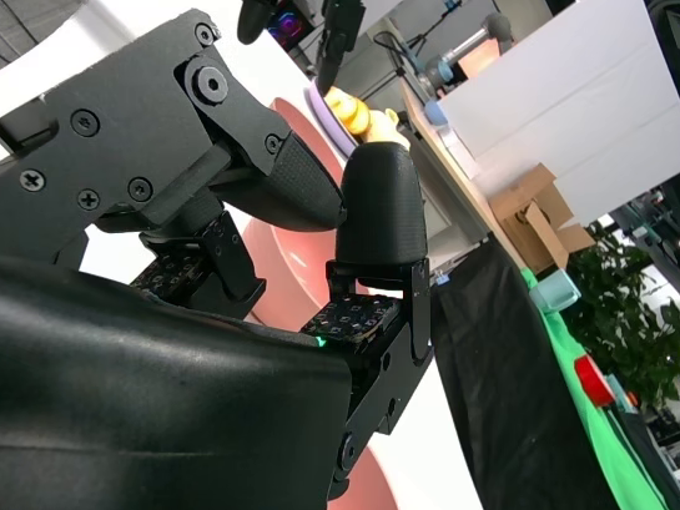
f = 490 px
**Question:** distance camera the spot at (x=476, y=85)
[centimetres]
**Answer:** 192 cm

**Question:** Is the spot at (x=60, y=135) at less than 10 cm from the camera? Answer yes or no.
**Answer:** yes

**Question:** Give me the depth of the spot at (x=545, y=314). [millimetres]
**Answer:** 1059 mm

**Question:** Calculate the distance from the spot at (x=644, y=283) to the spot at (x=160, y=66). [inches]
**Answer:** 161 in

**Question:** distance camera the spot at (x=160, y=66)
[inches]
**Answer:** 3 in

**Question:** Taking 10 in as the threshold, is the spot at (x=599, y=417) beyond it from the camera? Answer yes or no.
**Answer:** yes

